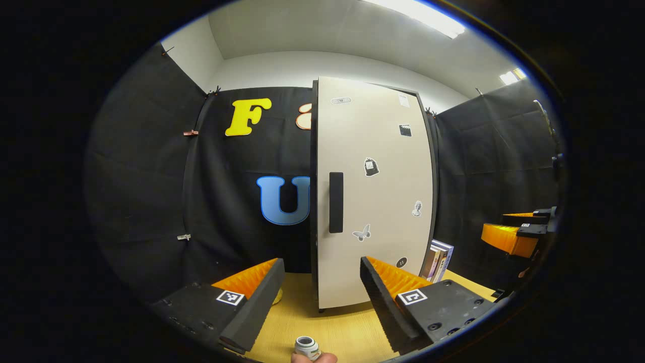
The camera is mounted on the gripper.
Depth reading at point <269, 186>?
83.4cm
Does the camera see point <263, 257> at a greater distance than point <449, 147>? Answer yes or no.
no
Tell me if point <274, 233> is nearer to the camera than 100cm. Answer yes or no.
yes
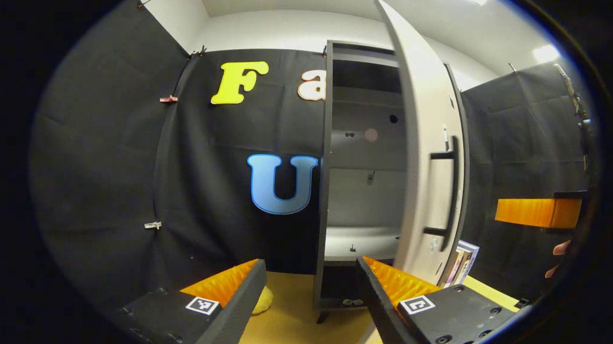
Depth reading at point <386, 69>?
44.8cm
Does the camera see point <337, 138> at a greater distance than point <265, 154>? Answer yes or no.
no
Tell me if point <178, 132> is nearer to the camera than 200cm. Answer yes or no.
yes
